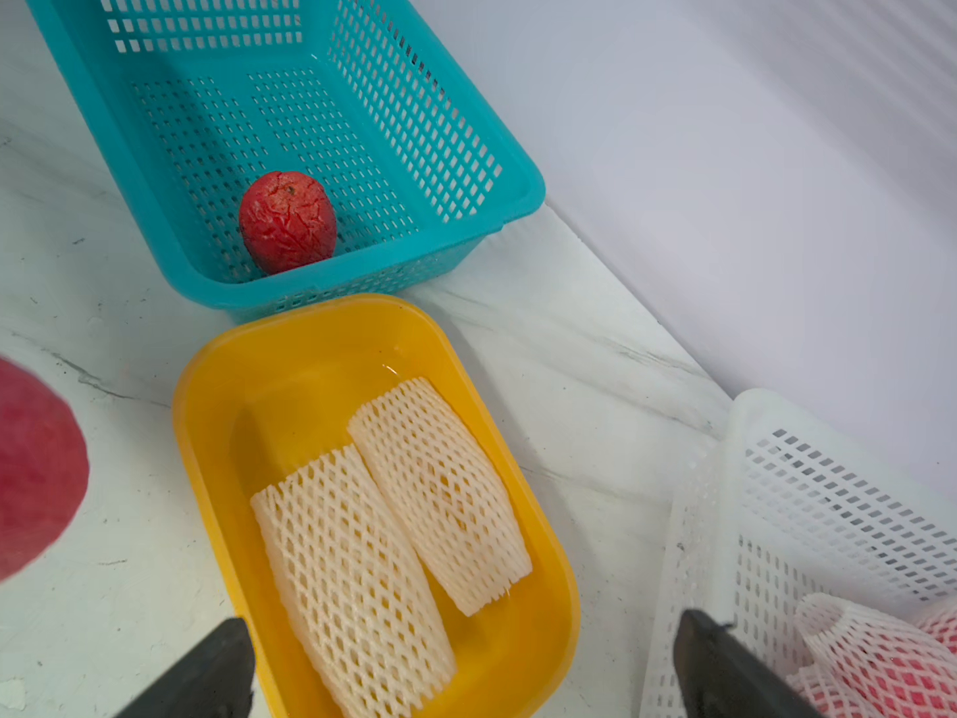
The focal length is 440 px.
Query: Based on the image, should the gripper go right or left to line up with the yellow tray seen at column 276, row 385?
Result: Left.
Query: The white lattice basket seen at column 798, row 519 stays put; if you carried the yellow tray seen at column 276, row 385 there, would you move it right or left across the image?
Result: Right.
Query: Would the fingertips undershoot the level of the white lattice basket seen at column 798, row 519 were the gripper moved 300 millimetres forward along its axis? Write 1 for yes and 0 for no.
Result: 0
